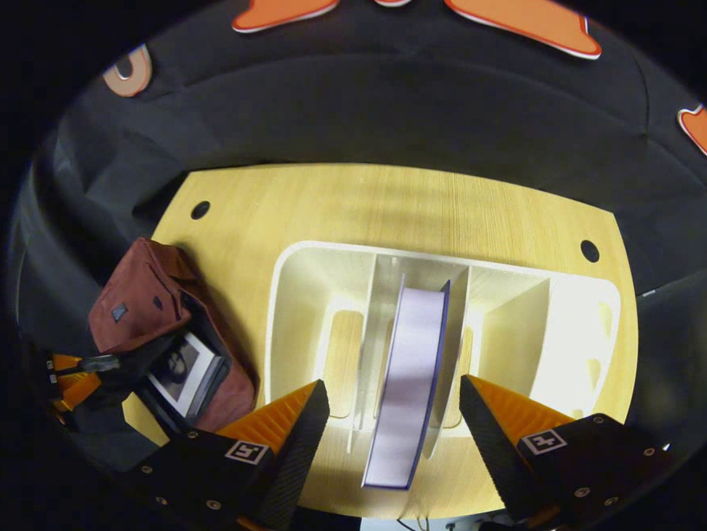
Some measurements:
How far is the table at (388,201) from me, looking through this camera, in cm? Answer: 44.8 centimeters
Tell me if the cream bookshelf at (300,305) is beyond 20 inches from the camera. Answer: no
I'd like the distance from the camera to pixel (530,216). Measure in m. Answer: 0.405 meters
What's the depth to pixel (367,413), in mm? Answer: 287 millimeters
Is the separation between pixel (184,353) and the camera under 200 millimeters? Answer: no
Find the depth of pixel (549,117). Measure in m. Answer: 0.194 meters
